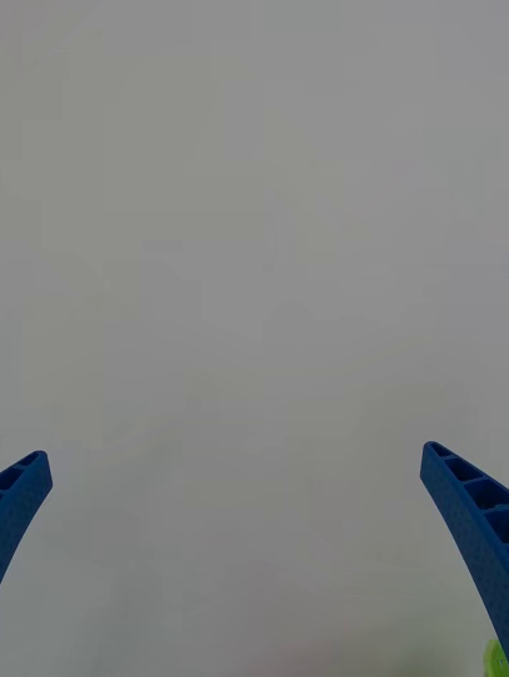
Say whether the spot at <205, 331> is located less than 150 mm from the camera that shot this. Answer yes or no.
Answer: no
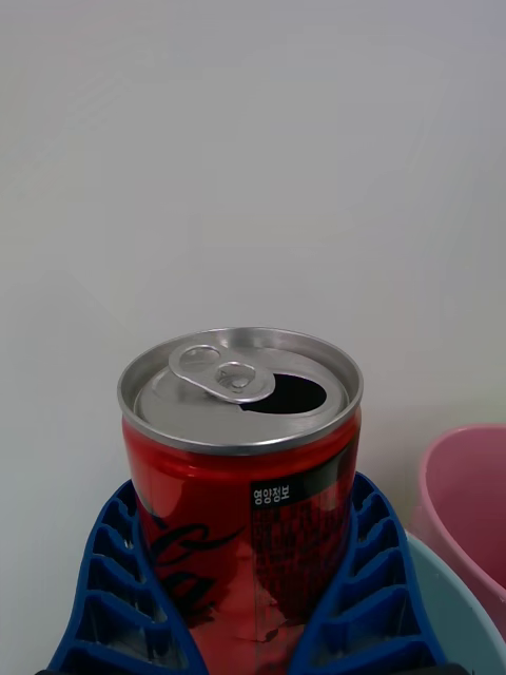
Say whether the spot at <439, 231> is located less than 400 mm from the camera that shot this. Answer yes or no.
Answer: yes
